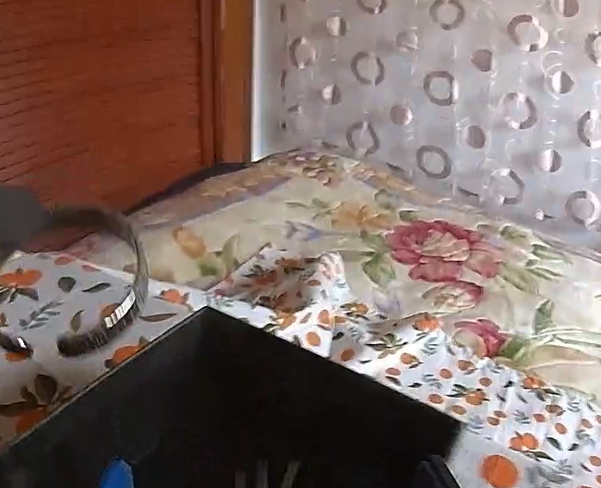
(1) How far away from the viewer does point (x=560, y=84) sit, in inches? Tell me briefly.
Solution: 62.7 inches.
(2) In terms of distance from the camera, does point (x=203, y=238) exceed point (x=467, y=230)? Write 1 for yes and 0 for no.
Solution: 0
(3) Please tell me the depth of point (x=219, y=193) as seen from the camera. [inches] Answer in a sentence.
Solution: Point (x=219, y=193) sits about 43.3 inches away.
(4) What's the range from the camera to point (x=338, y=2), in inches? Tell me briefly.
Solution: Maybe 76.0 inches.
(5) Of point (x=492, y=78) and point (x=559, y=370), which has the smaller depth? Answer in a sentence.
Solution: The nearer one is point (x=559, y=370).
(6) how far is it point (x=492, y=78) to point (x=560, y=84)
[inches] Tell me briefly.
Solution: Around 10.9 inches.
